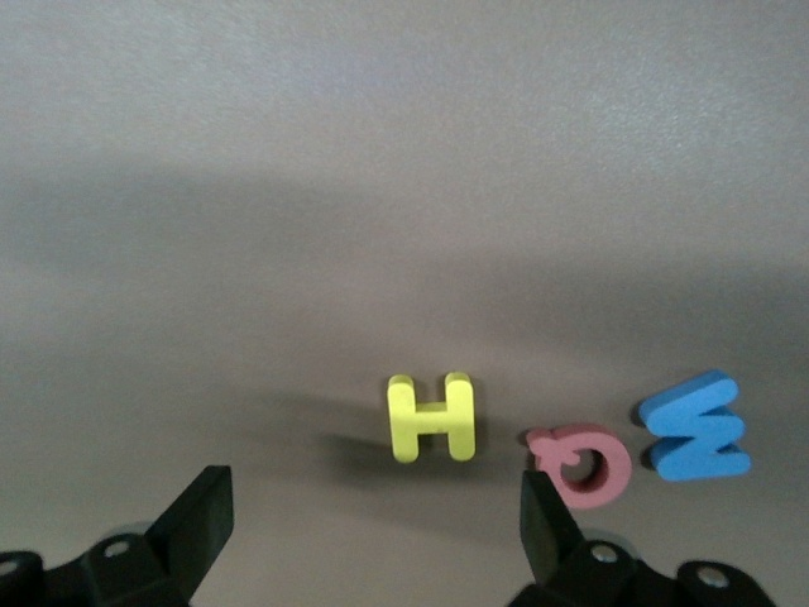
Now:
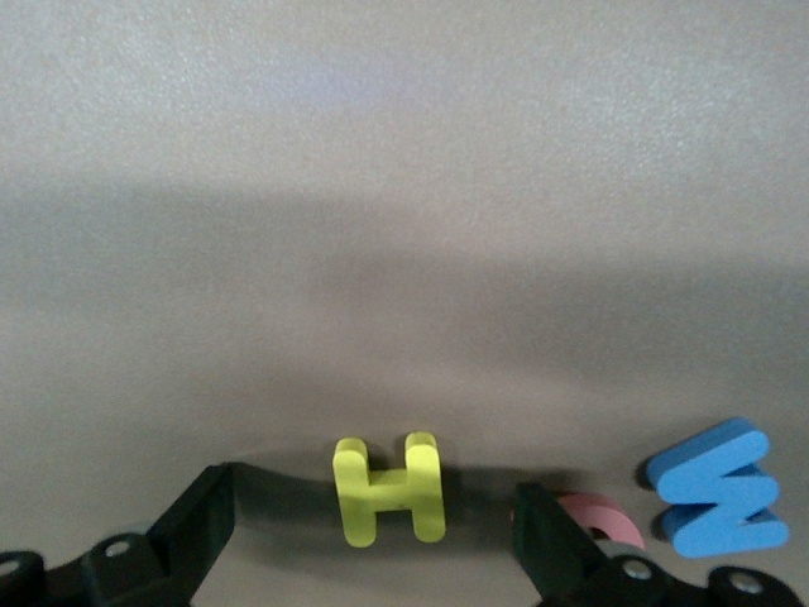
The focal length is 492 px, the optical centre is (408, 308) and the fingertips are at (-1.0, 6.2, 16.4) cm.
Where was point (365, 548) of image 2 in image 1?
[409, 463]
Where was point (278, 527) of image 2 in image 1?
[336, 445]
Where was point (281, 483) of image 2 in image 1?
[342, 408]
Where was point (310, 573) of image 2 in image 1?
[360, 489]
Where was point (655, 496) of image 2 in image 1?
[645, 430]
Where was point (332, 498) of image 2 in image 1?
[383, 422]
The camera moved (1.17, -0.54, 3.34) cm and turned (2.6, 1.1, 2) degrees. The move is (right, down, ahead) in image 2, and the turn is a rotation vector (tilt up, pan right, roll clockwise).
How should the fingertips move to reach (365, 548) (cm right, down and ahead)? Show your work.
Same point in image 1: (409, 463)
Lens distortion: small
Without the rotation = (409, 463) rotated by (-2.6, -1.1, -2) degrees = (405, 488)
Parallax in y = 488 - 548 = -60 px
Pixels from centre = 488 - 308 = 180 px
Depth = (focal length * move down - pixels from centre * move ahead) / parallax = (492 * (-0.54) - 180 * 3.34) / (-60) = (-265.68 - 601.2) / (-60) = -866.88 / (-60) = 14.4 cm
Right of the camera = (x - centre x) * depth / focal length = (365 - 408) * 14.4 / 492 = -1.3 cm
Down from the camera = (y - centre y) * depth / focal length = (548 - 308) * 14.4 / 492 = 7.0 cm
From the fingertips = (right, down, depth) - fingertips = (-1.3, 7.0, 14.4) - (-1.0, 6.2, 16.4) = (-0.3, 0.8, -2.0) cm
Is that point where the fingertips would close? yes
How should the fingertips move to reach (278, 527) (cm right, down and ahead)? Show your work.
Same point in image 1: (336, 445)
Lens distortion: small
Without the rotation = (336, 445) rotated by (-2.6, -1.1, -2) degrees = (331, 472)
Parallax in y = 472 - 527 = -55 px
Pixels from centre = 472 - 308 = 164 px
Depth = (focal length * move down - pixels from centre * move ahead) / parallax = (492 * (-0.54) - 164 * 3.34) / (-55) = (-265.68 - 547.76) / (-55) = -813.44 / (-55) = 14.8 cm
Right of the camera = (x - centre x) * depth / focal length = (278 - 408) * 14.8 / 492 = -3.9 cm
Down from the camera = (y - centre y) * depth / focal length = (527 - 308) * 14.8 / 492 = 6.6 cm
From the fingertips = (right, down, depth) - fingertips = (-3.9, 6.6, 14.8) - (-1.0, 6.2, 16.4) = (-2.9, 0.4, -1.6) cm
Is that point where the fingertips would close? maybe
